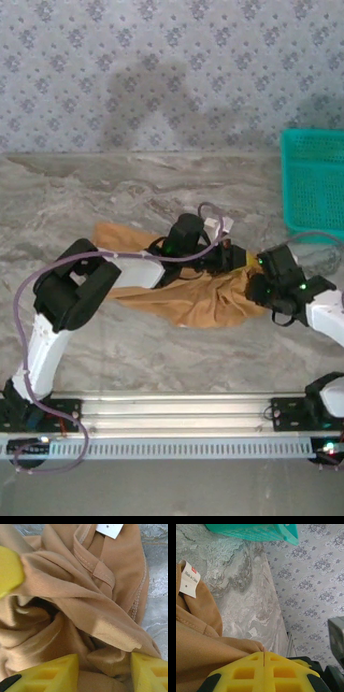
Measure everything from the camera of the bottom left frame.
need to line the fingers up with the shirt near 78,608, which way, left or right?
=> left
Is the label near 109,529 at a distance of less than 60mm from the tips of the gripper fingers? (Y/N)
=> N
